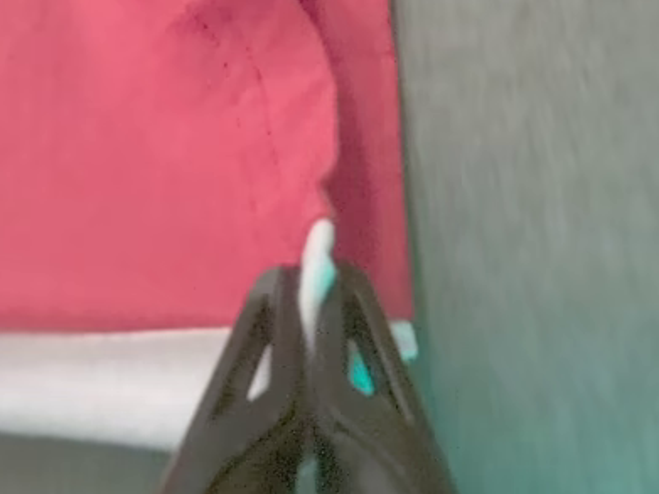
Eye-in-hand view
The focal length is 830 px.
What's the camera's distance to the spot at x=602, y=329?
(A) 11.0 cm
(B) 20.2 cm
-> A
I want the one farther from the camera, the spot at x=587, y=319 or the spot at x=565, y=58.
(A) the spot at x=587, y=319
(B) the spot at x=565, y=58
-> B
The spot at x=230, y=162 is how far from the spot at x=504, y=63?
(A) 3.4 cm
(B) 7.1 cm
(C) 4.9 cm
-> C
